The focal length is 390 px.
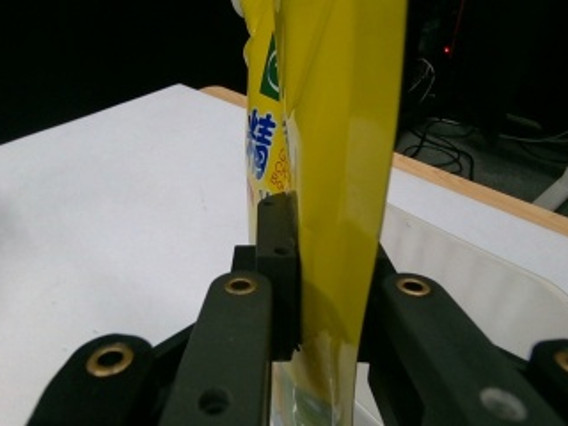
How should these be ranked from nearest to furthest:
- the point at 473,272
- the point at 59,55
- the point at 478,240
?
the point at 473,272 → the point at 478,240 → the point at 59,55

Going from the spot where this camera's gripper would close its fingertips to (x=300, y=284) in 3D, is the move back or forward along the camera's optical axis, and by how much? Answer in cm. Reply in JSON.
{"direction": "back", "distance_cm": 2.9}

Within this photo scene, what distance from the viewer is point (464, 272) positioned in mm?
206

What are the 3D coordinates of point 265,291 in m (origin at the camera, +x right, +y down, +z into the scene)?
(-0.004, 0.015, 0.073)

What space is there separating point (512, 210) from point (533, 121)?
1.553 metres

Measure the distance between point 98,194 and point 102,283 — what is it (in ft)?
0.450

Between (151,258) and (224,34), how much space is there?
98.7 cm

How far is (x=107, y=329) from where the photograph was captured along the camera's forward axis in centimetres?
27.7

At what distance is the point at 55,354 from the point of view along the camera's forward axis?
263 millimetres

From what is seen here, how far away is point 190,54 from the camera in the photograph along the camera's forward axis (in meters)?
1.059

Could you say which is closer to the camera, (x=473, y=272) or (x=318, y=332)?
(x=318, y=332)

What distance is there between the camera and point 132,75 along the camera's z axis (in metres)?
0.939

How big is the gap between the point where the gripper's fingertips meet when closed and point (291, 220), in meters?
0.017

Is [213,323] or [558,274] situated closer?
[213,323]

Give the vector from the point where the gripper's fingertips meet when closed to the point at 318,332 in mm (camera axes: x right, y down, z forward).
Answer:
(2, 19, -31)

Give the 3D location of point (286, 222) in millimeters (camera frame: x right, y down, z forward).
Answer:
(1, 2, 98)

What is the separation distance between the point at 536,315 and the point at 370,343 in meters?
0.146

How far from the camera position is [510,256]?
0.316 metres

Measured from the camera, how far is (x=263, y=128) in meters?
0.133

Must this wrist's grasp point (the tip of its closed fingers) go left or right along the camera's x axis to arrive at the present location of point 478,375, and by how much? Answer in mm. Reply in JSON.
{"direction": "right", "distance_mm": 22}

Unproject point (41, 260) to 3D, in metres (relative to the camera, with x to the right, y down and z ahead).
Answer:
(-0.217, 0.042, 0.336)

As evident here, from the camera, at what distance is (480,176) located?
60.38 inches

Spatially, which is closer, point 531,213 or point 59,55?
point 531,213

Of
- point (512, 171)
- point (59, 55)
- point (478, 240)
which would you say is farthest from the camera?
point (512, 171)

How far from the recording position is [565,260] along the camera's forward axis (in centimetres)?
30.9

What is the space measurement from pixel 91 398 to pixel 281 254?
0.044m

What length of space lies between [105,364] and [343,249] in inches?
1.68
